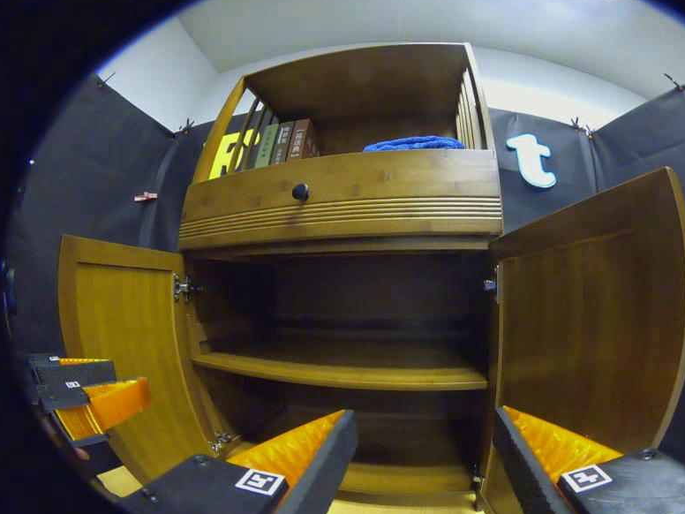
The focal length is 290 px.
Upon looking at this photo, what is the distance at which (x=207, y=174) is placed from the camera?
1.802ft

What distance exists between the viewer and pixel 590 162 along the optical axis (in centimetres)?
82.8

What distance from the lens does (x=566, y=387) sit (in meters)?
0.152

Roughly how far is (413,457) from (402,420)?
0.201 meters

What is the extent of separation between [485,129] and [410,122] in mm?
473

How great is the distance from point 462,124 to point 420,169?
381 millimetres

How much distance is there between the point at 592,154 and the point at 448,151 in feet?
3.581

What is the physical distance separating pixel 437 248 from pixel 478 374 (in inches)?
9.42

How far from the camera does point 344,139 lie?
0.828 meters

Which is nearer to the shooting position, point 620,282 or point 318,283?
point 620,282

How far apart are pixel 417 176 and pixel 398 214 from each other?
7.3cm

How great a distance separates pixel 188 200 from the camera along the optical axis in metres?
0.496

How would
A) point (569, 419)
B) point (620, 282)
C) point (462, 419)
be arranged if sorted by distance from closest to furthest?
1. point (620, 282)
2. point (569, 419)
3. point (462, 419)

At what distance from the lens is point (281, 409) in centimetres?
74.7

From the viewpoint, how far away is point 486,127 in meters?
0.384

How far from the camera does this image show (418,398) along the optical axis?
0.691 metres

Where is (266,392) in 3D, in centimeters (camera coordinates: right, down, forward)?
(-24.1, 41.4, 70.0)

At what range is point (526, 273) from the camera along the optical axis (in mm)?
250

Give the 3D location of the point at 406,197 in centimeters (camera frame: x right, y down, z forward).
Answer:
(8.5, -9.5, 38.1)

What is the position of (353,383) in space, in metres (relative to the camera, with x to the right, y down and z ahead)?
(0.008, 0.216, 0.393)

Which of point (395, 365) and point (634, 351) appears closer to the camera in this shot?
point (634, 351)

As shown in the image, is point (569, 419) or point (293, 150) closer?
point (569, 419)

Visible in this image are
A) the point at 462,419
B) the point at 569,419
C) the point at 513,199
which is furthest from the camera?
the point at 513,199
